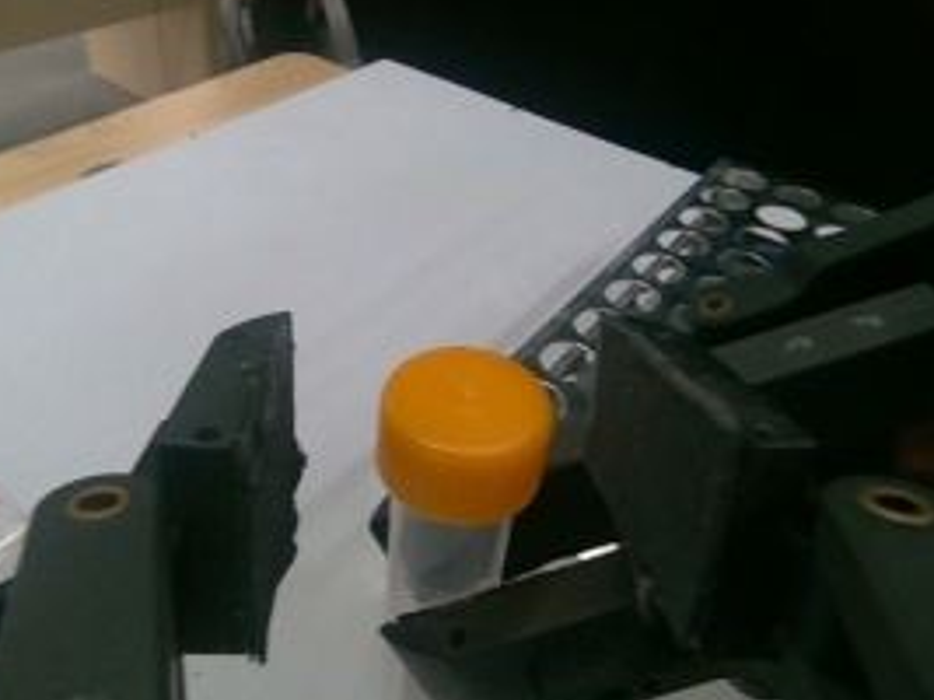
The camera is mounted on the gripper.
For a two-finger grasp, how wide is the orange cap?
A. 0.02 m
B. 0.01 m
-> A.
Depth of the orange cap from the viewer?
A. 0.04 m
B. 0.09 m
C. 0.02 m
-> B.
